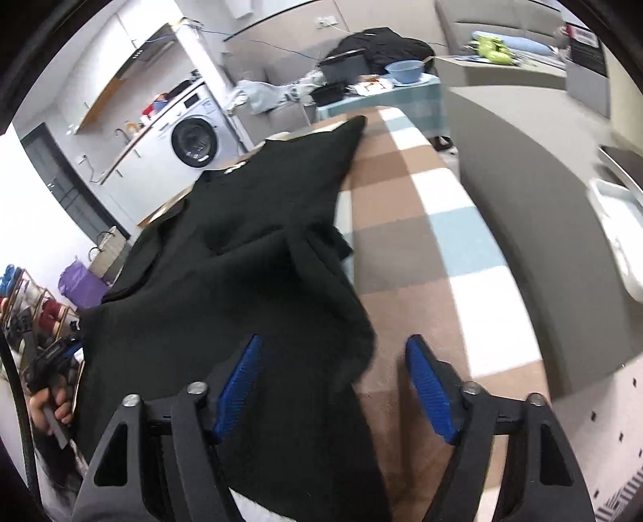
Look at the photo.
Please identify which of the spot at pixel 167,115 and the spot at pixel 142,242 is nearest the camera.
spot at pixel 142,242
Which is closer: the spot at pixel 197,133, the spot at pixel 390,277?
spot at pixel 390,277
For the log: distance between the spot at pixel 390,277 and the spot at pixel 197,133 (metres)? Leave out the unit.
2.39
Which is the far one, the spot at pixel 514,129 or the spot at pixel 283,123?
spot at pixel 283,123
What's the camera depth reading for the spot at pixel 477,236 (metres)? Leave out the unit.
0.17
